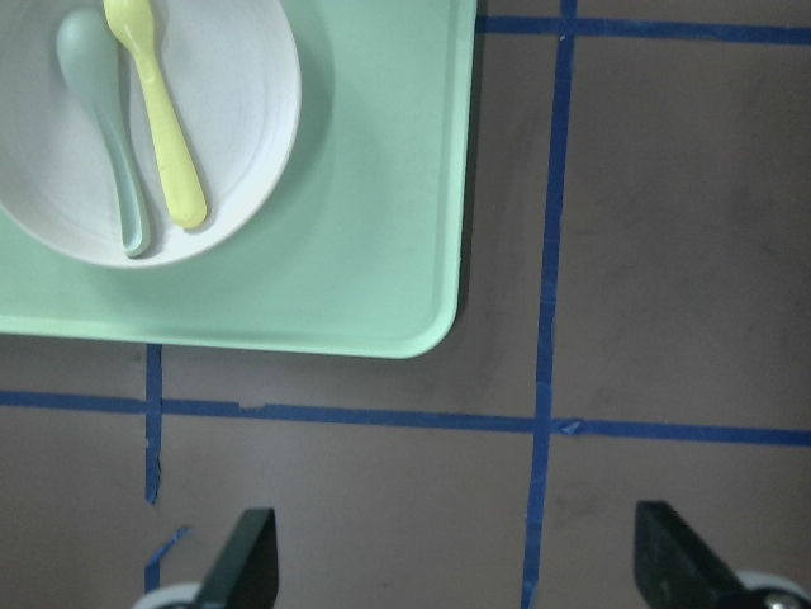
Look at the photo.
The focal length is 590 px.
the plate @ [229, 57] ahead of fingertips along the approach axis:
7.9 in
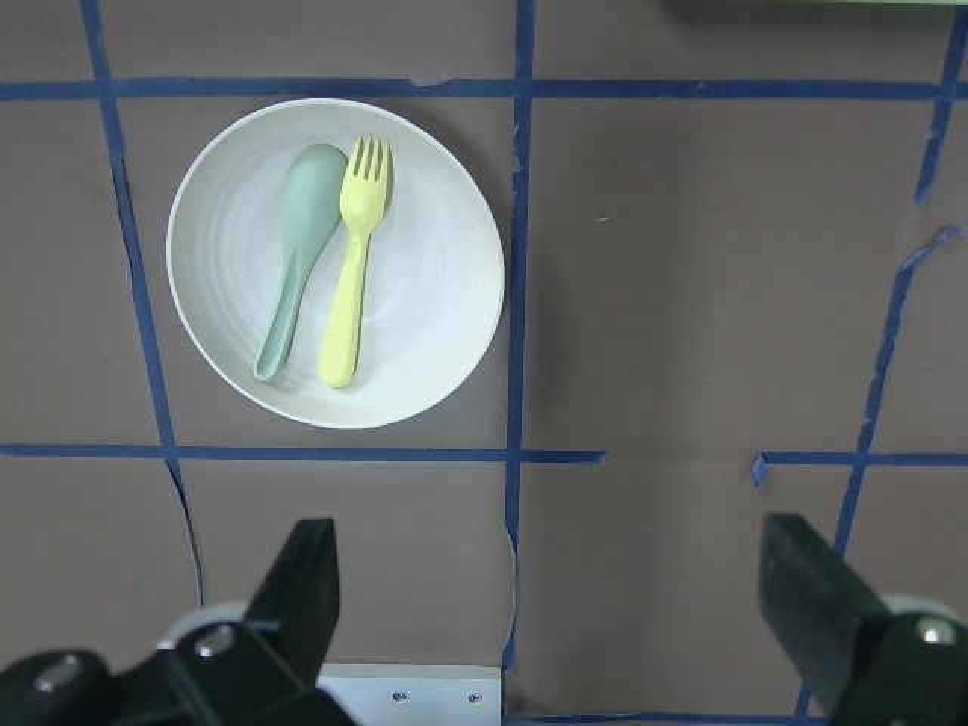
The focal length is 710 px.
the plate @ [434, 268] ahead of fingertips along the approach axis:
11.3 in
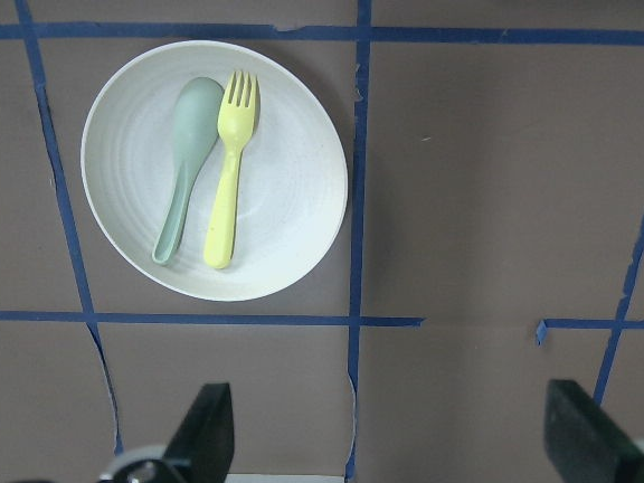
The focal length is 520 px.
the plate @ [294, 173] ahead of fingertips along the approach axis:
10.5 in
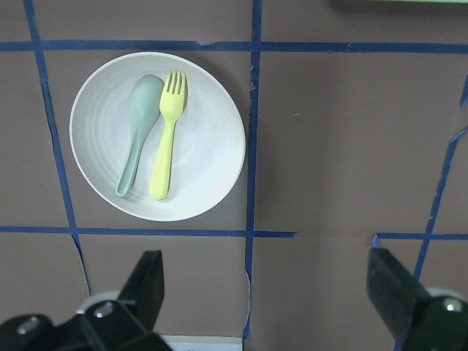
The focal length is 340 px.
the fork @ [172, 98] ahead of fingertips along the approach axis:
9.1 in
